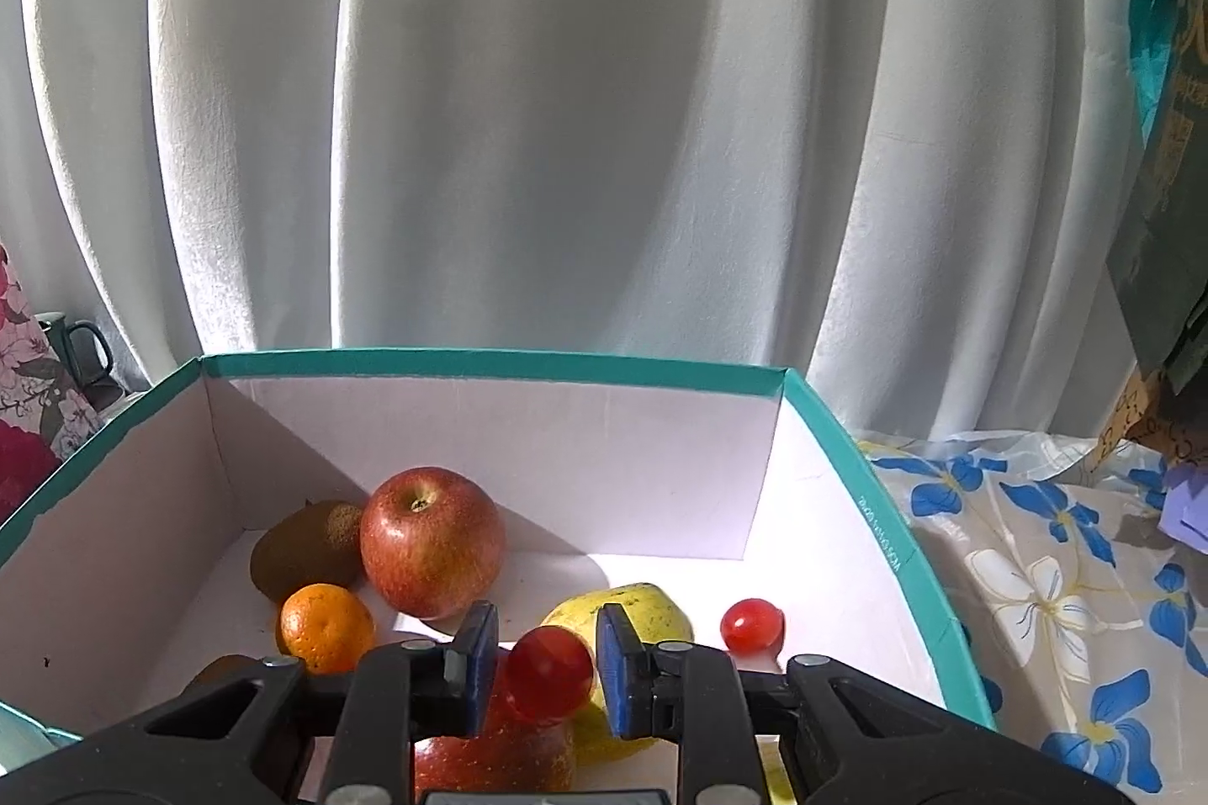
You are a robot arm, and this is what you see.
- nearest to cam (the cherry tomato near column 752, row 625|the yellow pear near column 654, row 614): yellow pear
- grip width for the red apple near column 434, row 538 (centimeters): 6.5
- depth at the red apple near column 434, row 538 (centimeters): 24.9
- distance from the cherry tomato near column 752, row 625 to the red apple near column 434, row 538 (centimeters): 13.7
